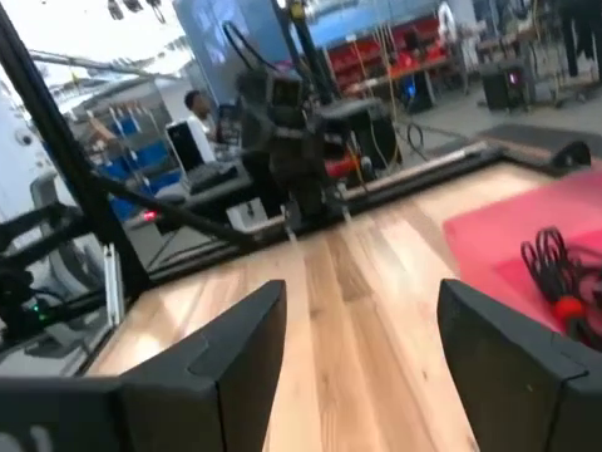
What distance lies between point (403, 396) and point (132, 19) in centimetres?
511.6

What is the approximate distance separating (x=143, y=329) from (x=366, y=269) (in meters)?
0.36

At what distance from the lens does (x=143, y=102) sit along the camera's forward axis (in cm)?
468.4

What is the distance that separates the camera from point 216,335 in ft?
0.24

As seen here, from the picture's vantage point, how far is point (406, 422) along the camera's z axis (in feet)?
1.00

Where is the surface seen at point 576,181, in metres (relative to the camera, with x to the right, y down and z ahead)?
(0.309, -0.050, 0.434)

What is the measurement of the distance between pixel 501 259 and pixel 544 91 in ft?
17.30

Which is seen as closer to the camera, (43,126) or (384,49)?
(43,126)

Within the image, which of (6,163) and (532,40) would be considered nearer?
(6,163)

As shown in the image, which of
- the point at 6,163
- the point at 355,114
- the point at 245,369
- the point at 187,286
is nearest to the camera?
the point at 245,369

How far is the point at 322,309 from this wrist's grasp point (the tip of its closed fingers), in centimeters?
41.0

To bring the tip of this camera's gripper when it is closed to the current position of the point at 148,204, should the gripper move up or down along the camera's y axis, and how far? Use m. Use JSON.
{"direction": "up", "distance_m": 0.059}

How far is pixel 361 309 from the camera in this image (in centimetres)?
47.8

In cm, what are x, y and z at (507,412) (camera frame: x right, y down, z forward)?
(3.8, 3.4, 7.1)

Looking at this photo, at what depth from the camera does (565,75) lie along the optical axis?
4.68 m

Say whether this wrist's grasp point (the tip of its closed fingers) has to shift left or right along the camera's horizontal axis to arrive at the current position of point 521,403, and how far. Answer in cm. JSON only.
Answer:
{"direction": "right", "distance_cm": 2.2}

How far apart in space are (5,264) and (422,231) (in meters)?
0.77

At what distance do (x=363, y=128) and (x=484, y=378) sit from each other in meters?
1.16

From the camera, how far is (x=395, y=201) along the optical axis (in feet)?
2.59

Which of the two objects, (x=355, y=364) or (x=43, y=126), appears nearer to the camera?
(x=355, y=364)

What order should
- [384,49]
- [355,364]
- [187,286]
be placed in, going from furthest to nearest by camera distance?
[384,49] > [187,286] > [355,364]

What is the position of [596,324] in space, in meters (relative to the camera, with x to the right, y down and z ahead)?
(0.236, 0.079, 0.308)

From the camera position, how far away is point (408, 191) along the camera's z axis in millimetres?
780

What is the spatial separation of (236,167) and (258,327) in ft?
3.84

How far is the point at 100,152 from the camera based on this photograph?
4770 mm

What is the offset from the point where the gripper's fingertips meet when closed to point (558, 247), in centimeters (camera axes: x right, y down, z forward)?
(24.3, 0.3, 28.2)

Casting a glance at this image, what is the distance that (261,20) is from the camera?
1024 millimetres
